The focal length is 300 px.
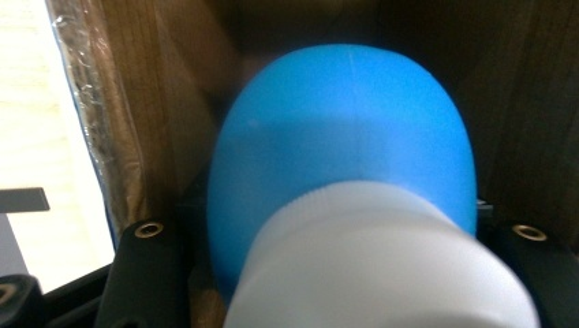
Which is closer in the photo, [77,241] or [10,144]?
[10,144]

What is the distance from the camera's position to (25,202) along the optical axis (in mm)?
247

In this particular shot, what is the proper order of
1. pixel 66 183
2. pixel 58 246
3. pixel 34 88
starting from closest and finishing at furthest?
pixel 34 88, pixel 66 183, pixel 58 246

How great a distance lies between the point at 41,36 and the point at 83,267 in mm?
193

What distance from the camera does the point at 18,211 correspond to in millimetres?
249

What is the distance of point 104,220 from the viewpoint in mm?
247

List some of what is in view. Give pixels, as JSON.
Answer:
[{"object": "blue rounded bottle", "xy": [342, 129]}, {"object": "white cap", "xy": [374, 267]}]

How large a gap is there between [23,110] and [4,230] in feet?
0.376

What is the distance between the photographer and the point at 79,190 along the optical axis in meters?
0.240

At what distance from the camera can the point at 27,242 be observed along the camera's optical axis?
10.23 inches

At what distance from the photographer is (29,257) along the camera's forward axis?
266 mm

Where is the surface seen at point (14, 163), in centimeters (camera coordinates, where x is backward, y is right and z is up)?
(-23.5, -22.0, 0.1)

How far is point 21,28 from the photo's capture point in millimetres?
201

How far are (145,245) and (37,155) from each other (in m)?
0.223

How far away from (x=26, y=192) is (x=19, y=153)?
33 millimetres

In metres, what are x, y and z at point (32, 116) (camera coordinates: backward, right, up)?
(-0.222, -0.194, 0.036)

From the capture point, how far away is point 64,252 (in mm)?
262

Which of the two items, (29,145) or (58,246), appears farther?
(58,246)
